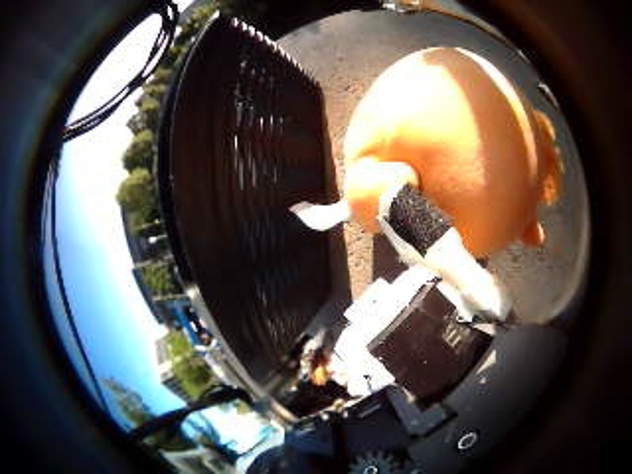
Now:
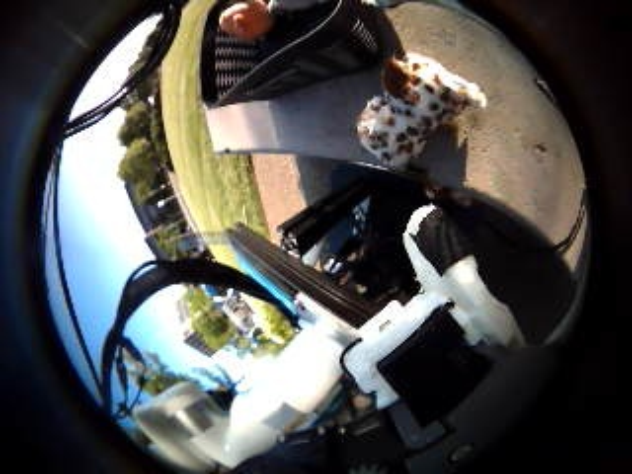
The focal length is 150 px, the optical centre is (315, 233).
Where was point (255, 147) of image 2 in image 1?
hidden
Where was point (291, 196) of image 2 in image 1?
hidden
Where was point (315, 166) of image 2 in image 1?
hidden
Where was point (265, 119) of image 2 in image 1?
hidden
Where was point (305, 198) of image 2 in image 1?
hidden
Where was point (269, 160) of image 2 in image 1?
hidden
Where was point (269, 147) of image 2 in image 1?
hidden
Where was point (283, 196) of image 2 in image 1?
hidden
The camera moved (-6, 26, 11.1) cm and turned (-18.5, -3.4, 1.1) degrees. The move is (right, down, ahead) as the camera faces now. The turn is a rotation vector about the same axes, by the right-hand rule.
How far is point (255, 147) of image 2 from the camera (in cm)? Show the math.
In image 1: hidden, so can't triangulate
Estimated depth ≈ 38.8 cm
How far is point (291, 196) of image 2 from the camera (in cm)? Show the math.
In image 1: hidden, so can't triangulate
Estimated depth ≈ 124.4 cm
